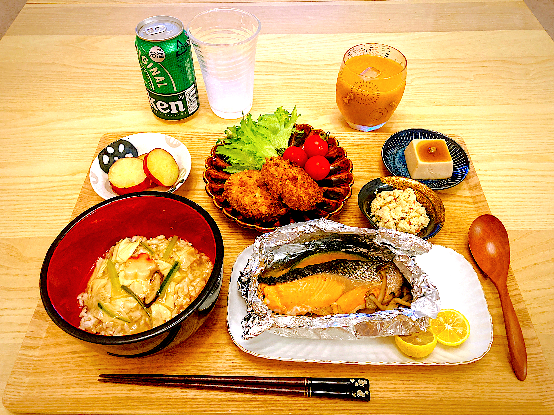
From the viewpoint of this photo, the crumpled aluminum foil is 48.5cm away.
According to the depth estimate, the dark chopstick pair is 42.5cm from the camera.
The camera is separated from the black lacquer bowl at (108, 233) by 48.5cm.
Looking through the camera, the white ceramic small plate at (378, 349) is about 43.6cm away.
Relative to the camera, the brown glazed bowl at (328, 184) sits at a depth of 55.5cm.
